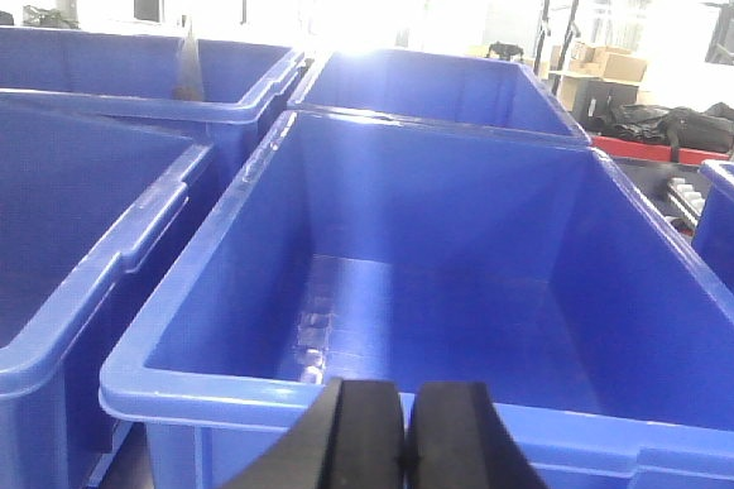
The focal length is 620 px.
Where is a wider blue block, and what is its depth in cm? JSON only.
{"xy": [394, 82], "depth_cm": 106.2}
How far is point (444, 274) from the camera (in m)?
0.742
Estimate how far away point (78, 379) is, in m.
0.350
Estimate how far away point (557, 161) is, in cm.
69.0
